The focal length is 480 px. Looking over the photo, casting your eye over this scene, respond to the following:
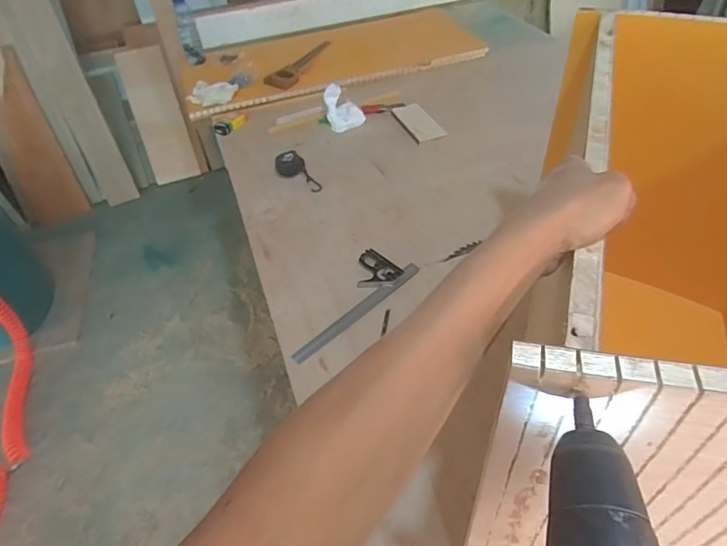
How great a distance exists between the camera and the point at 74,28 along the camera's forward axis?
2.176 metres

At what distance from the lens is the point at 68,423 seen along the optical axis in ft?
5.484

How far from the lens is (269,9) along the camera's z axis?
1.720 metres

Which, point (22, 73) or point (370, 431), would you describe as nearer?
point (370, 431)

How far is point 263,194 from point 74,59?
1.723 metres

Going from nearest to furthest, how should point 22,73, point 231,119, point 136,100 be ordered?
point 231,119 → point 22,73 → point 136,100

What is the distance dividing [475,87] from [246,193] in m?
0.746

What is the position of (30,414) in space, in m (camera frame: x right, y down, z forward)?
(-1.161, 0.495, 1.682)

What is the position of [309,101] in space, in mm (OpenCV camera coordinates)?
(-162, -513, 1440)

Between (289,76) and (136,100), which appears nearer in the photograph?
(289,76)

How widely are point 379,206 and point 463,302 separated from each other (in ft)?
2.682

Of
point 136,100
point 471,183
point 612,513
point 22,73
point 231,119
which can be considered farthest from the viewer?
point 136,100

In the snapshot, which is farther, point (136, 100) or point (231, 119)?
point (136, 100)

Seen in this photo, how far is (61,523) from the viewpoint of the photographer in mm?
1452

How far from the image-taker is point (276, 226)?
106.2 cm

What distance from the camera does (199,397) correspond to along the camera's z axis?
1729 millimetres

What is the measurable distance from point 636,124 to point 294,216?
67.8cm

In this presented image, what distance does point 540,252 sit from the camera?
0.315 metres

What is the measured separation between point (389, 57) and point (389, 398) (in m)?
1.513

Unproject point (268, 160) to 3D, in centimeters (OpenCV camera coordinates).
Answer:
(-24.8, -29.4, 125.5)

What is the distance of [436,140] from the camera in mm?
1261

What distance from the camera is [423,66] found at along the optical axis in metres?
1.553

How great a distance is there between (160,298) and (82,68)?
3.928 feet
